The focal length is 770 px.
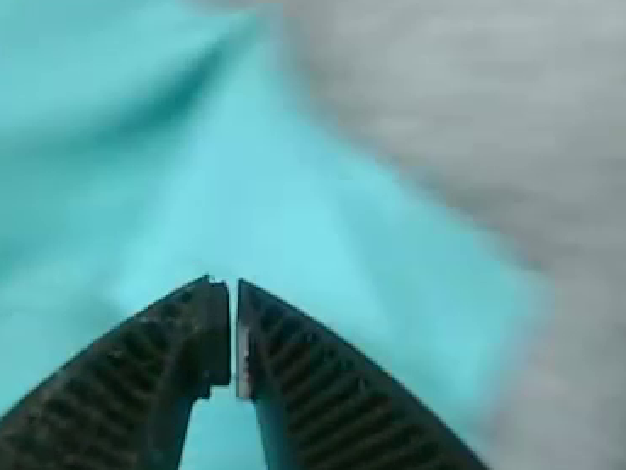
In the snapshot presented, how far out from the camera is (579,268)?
0.222m

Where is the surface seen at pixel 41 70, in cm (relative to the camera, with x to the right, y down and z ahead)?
(-6.9, -4.2, 19.3)

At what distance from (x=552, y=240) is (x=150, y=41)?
123 mm

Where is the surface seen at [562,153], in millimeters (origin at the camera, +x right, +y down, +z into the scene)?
(69, -23, 216)

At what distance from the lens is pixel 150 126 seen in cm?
19.9

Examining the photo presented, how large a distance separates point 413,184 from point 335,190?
22 mm

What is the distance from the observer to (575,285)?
223 millimetres

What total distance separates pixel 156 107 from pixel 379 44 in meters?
0.061

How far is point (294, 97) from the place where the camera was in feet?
0.667

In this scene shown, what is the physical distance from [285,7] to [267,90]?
22 millimetres

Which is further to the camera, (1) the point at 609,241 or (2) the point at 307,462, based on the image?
(1) the point at 609,241

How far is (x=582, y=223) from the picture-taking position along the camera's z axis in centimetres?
22.0

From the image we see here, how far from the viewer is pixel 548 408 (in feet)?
0.749

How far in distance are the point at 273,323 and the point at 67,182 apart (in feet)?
0.325

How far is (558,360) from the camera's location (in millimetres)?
226

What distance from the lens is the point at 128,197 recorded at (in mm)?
201

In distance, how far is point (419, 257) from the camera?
21.5 centimetres

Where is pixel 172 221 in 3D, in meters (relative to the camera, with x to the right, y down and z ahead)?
(-0.038, -0.004, 0.204)

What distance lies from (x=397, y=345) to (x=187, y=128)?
8.4cm

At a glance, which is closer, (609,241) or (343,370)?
(343,370)
